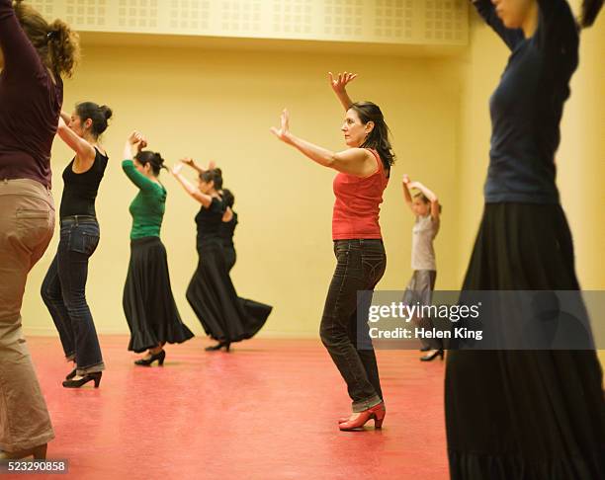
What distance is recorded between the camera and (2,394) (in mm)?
2359

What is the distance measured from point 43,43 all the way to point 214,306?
413 cm

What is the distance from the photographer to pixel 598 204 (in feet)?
11.9

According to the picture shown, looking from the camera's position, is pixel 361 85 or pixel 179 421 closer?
pixel 179 421

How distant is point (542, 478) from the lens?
6.13ft

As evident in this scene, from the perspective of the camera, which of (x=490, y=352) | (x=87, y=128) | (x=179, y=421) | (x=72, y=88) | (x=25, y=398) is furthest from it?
(x=72, y=88)

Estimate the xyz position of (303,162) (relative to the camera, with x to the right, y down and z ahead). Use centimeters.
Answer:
(2, -88, 886)

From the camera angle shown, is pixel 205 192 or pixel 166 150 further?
pixel 166 150

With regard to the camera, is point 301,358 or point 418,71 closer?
point 301,358

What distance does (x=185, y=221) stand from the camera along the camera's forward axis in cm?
877

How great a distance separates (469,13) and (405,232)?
8.02ft

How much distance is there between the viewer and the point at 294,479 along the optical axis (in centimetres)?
253

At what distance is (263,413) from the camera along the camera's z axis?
3.78m

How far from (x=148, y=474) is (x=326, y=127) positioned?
264 inches

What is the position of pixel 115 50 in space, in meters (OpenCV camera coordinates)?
(-2.08, -2.10, 8.70)

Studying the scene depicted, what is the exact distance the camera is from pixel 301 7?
809 centimetres

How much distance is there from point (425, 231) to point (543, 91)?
15.3 ft

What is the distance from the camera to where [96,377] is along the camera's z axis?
429 cm

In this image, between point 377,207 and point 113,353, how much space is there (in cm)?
371

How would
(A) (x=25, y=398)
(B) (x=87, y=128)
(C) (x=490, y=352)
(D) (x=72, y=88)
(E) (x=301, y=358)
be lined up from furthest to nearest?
(D) (x=72, y=88)
(E) (x=301, y=358)
(B) (x=87, y=128)
(A) (x=25, y=398)
(C) (x=490, y=352)

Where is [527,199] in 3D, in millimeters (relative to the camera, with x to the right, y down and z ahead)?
(551, -100, 1915)

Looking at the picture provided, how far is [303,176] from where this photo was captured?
8828mm

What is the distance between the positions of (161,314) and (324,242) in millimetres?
3614
